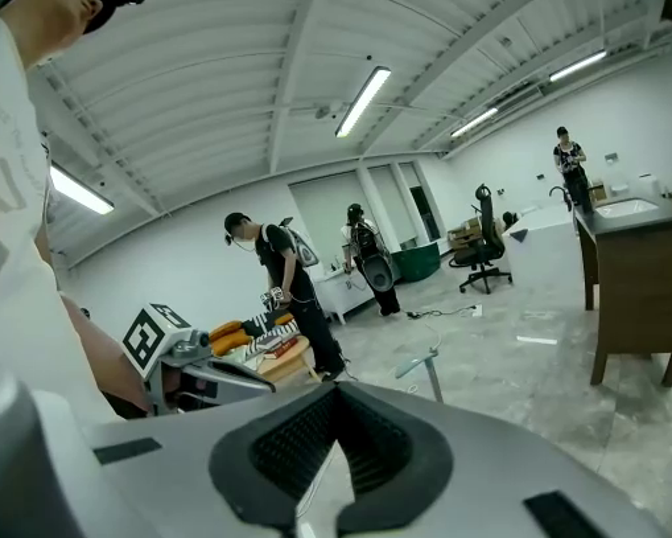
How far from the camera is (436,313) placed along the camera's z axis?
6.547ft

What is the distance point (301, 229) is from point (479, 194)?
2.62 meters

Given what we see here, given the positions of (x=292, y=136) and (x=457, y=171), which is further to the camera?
(x=457, y=171)

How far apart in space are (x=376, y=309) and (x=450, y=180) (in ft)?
14.74

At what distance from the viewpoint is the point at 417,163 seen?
451.5 centimetres

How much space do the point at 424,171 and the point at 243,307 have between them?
16.482 feet

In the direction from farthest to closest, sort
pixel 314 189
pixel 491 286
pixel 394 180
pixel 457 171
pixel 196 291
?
pixel 457 171 > pixel 394 180 > pixel 314 189 > pixel 196 291 > pixel 491 286

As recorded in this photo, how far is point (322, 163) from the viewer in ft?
11.21

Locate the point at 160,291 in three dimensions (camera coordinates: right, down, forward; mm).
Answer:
(-2558, 287, 2356)

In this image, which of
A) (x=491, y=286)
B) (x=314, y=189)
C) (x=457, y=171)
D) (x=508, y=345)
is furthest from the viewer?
(x=457, y=171)

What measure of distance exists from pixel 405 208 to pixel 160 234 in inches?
187.35

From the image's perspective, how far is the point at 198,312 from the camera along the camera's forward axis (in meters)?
2.54

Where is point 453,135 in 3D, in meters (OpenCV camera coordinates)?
(2.612, -3.049, 3.684)

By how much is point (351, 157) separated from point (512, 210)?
4128mm

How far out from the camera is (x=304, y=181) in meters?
3.52

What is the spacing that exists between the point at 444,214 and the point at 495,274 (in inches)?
121.15

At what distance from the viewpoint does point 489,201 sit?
1.80m

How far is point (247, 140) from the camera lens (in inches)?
92.37

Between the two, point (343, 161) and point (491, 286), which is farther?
point (343, 161)

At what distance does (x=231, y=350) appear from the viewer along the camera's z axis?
2265 millimetres

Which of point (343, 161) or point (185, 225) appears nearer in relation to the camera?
point (185, 225)

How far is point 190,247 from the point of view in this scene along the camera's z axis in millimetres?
2608

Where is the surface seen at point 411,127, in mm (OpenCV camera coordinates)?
(1508, -2902, 3491)
